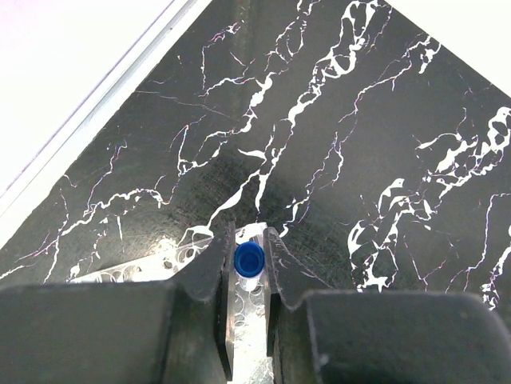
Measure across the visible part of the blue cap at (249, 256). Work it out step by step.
Actual size ≈ 1.4 cm
Edges: (249, 242), (249, 277)
Size in the image = 277 - 242 = 35 px
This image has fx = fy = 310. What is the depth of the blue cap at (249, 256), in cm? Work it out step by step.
Depth = focal length · actual size / size in the image = 310 · 1.4 / 35 = 12.4 cm
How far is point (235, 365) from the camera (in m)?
0.234
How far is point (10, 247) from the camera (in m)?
0.228
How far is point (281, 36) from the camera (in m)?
0.267
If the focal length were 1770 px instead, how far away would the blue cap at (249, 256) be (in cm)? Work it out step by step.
Depth = focal length · actual size / size in the image = 1770 · 1.4 / 35 = 70.8 cm
